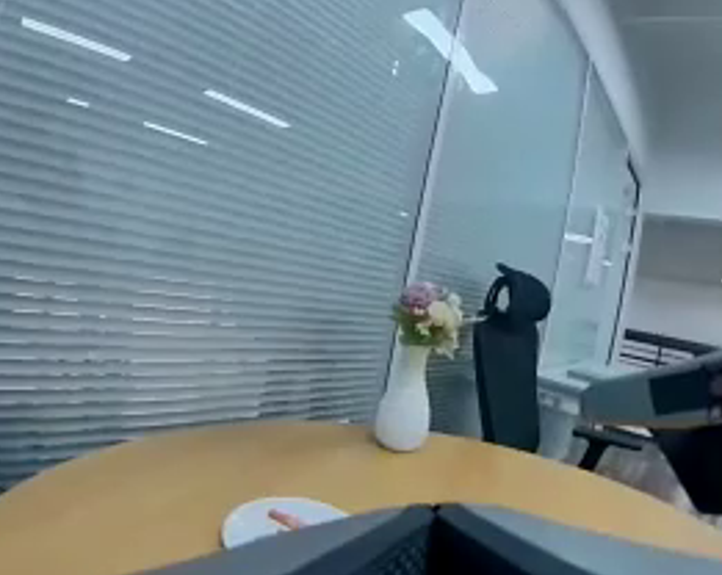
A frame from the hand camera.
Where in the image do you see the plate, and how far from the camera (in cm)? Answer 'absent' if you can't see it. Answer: (247,523), 42.7 centimetres
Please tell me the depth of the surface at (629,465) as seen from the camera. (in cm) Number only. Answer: 243.8
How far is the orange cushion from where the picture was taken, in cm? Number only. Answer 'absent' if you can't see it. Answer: absent
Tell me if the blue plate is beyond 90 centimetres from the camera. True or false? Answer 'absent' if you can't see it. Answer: absent
